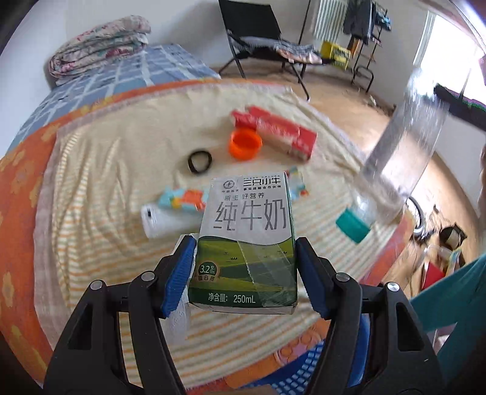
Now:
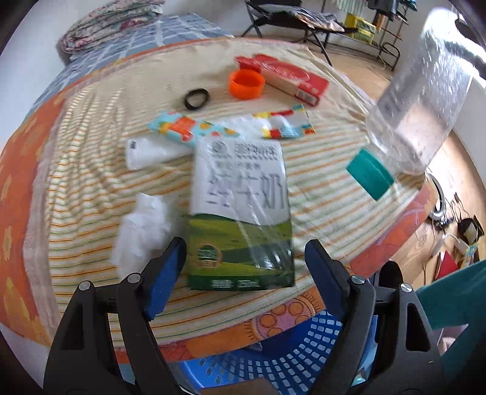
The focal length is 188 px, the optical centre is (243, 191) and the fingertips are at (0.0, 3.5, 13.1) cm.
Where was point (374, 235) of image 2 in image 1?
[361, 273]
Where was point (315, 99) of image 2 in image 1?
[306, 155]
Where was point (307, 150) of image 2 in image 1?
[303, 210]
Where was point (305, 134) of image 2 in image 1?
[301, 196]
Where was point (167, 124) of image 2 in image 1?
[177, 199]
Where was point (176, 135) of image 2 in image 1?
[189, 207]
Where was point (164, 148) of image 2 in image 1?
[179, 218]
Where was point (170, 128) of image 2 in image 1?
[181, 200]
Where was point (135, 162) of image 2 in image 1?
[153, 231]
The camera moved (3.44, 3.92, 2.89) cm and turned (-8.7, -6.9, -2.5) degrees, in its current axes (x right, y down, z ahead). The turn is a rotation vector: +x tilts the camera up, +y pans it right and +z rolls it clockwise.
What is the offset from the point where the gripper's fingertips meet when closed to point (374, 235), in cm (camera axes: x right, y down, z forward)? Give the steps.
Match in image 1: (361, 273)
Lens distortion: too large to triangulate
Estimated depth ≈ 15.8 cm
Right of the camera ≈ 13.8 cm
Down from the camera ≈ 4.6 cm
Offset = (right, down, depth) − fingertips = (13.8, 4.6, 15.8) − (0.0, 3.5, 13.1) = (13.8, 1.1, 2.7) cm
Between the fingers? no
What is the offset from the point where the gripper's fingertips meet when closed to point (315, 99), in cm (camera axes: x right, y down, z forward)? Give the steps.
Match in image 1: (306, 155)
Lens distortion: too large to triangulate
Estimated depth ≈ 23.1 cm
Right of the camera ≈ 10.2 cm
Down from the camera ≈ -13.1 cm
Offset = (right, down, depth) − fingertips = (10.2, -13.1, 23.1) − (0.0, 3.5, 13.1) = (10.2, -16.6, 10.0) cm
Between the fingers? no
